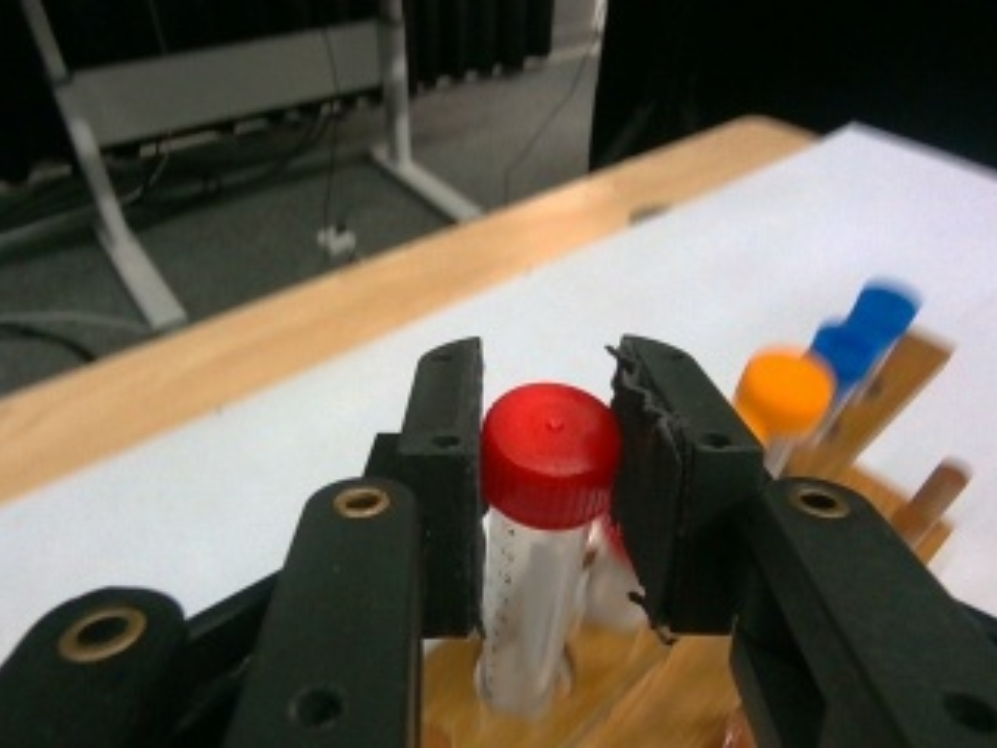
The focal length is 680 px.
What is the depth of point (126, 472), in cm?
29.7
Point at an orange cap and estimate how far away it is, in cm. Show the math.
Location: (789, 394)
Endpoints: (760, 354), (811, 436)
Size in pixels = √((811 - 760)² + (436 - 354)²) = 97 px
True size ≈ 2.3 cm
Depth = focal length × true size / size in pixels = 680 × 2.3 / 97 = 16.1 cm
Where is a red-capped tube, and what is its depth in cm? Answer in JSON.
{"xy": [549, 453], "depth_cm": 8.6}
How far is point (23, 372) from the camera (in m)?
1.26
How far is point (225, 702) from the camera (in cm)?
6.1
